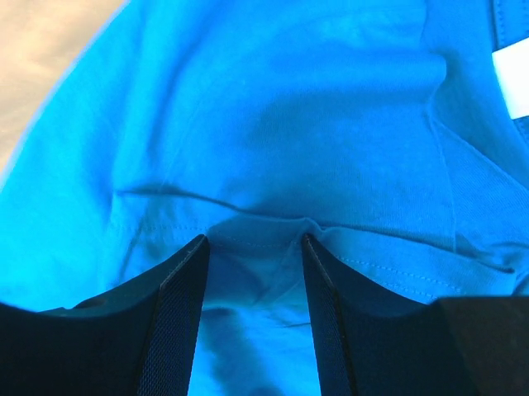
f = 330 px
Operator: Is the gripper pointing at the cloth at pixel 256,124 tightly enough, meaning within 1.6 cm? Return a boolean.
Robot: False
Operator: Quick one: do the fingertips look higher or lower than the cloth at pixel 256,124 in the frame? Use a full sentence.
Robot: In the frame, the fingertips appear lower than the cloth at pixel 256,124.
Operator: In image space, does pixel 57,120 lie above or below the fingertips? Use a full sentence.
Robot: In the shot, pixel 57,120 is above the fingertips.
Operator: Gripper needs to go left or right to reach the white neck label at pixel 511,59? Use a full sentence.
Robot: With respect to the fingers, the white neck label at pixel 511,59 is located on the right.
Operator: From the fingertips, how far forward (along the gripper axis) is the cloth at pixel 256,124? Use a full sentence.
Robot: Measured along the approach axis, the fingertips are short of the cloth at pixel 256,124 by 3.9 cm.
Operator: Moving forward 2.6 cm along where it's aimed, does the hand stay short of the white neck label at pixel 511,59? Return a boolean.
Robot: True
